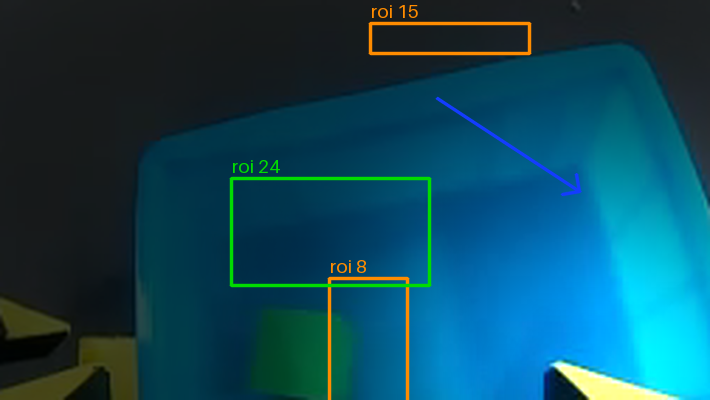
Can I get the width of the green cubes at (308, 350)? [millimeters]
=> 32
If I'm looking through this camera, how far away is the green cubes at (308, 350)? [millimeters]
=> 190
